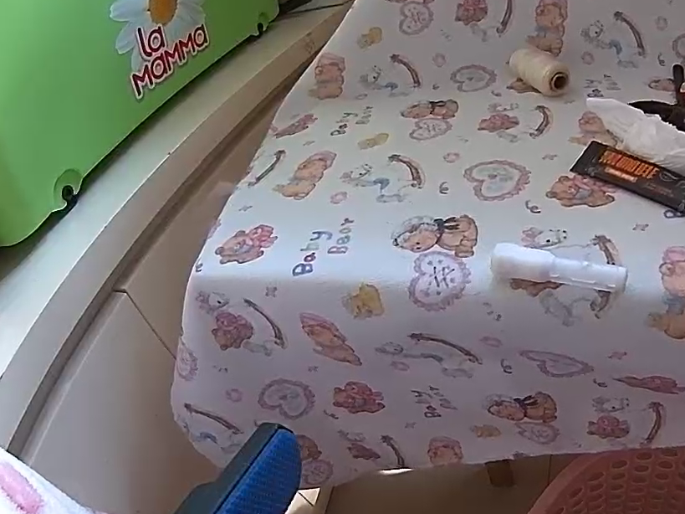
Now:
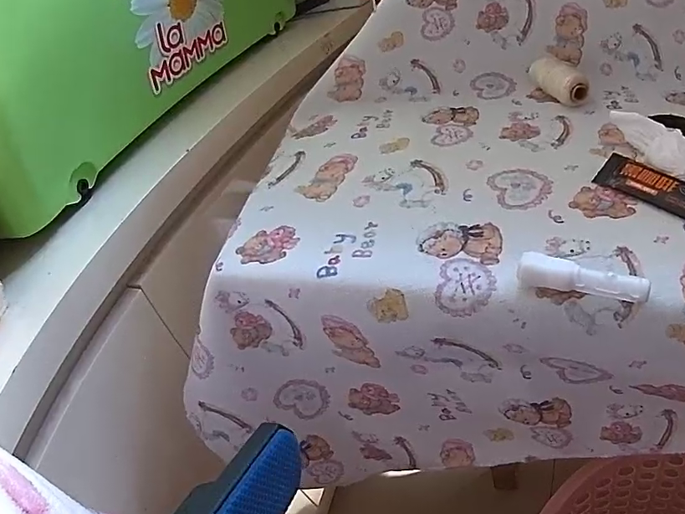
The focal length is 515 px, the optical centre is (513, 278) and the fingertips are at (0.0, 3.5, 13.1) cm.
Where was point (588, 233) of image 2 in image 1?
[565, 222]
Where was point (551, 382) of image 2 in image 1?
[533, 376]
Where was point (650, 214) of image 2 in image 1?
[629, 202]
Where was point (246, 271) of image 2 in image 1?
[225, 271]
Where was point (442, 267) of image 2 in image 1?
[417, 261]
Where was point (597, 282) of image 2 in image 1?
[572, 272]
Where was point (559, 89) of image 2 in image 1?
[539, 79]
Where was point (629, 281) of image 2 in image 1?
[605, 270]
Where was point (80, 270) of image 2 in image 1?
[65, 276]
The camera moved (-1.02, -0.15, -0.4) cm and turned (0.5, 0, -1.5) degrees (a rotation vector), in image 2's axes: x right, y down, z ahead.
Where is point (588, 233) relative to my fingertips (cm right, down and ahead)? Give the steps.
In image 1: (565, 222)
Lens distortion: small
Corrected for the turn = (565, 222) rotated by (-0.5, 0, 1.5) degrees = (566, 228)
Shift in x = 566 − 588 = -22 px
Pixels from centre = 566 − 513 = 53 px
Depth = (focal length × move right − pixels from centre × move ahead) ÷ shift = (515 × (-1.02) − 53 × (-0.4)) ÷ (-22) = (-525.3 − (-21.2)) ÷ (-22) = -504.1 ÷ (-22) = 22.9 cm
Right of the camera = (x − centre x) × depth ÷ focal length = (588 − 513) × 22.9 ÷ 515 = 3.3 cm
Down from the camera = (y − centre y) × depth ÷ focal length = (233 − 278) × 22.9 ÷ 515 = -2.0 cm
Offset = (right, down, depth) − fingertips = (3.3, -2.0, 22.9) − (0.0, 3.5, 13.1) = (3.3, -5.5, 9.8) cm
Between the fingers? no
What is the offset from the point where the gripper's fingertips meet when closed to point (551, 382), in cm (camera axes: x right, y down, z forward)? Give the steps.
In image 1: (533, 376)
Lens distortion: small
Corrected for the turn = (533, 376) rotated by (-0.5, 0, 1.5) degrees = (530, 381)
Shift in x = 530 − 551 = -21 px
Pixels from centre = 530 − 513 = 17 px
Depth = (focal length × move right − pixels from centre × move ahead) ÷ shift = (515 × (-1.02) − 17 × (-0.4)) ÷ (-21) = (-525.3 − (-6.8)) ÷ (-21) = -518.5 ÷ (-21) = 24.7 cm
Right of the camera = (x − centre x) × depth ÷ focal length = (551 − 513) × 24.7 ÷ 515 = 1.8 cm
Down from the camera = (y − centre y) × depth ÷ focal length = (382 − 278) × 24.7 ÷ 515 = 5.0 cm
Offset = (right, down, depth) − fingertips = (1.8, 5.0, 24.7) − (0.0, 3.5, 13.1) = (1.8, 1.5, 11.6) cm
Between the fingers? no
